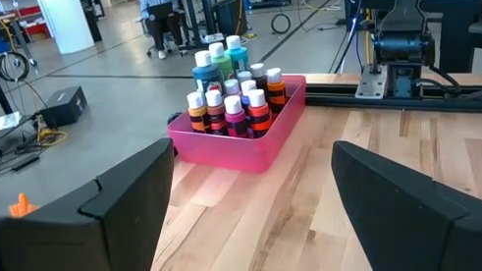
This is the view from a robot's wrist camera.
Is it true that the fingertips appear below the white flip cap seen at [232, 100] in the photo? yes
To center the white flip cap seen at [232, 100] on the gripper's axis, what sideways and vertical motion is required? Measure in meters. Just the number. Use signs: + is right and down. 0.001, 0.132
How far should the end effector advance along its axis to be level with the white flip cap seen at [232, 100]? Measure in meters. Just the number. 0.403
